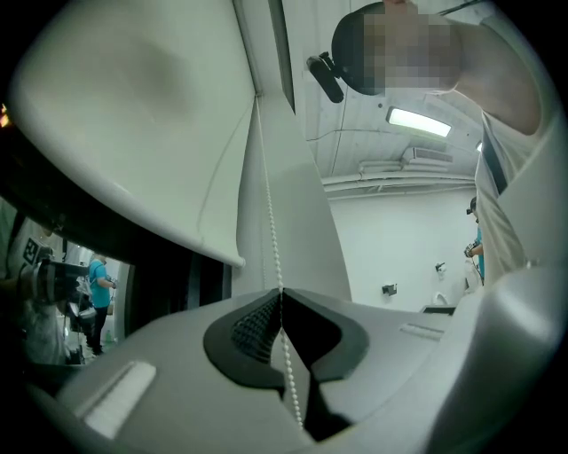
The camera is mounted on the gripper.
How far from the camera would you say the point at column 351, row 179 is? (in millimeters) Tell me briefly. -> Along the camera's viewing axis, the point at column 351, row 179 is 1689 millimetres out.
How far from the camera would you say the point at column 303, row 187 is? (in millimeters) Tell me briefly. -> Along the camera's viewing axis, the point at column 303, row 187 is 324 millimetres out.
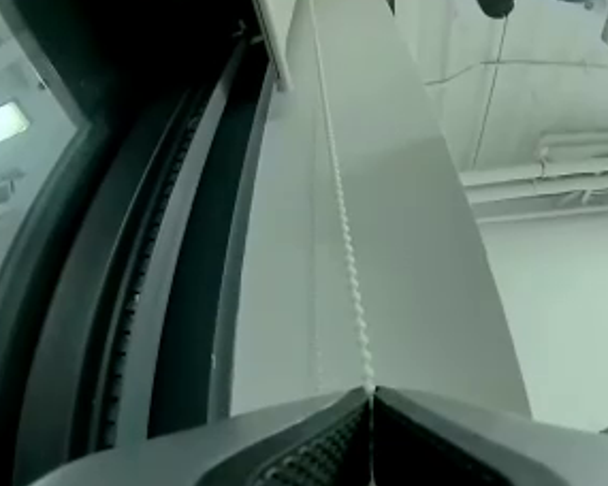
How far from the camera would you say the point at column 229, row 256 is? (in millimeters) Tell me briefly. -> Along the camera's viewing axis, the point at column 229, row 256 is 281 millimetres out.
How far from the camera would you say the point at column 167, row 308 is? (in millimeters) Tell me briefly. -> Along the camera's viewing axis, the point at column 167, row 308 is 260 millimetres out.
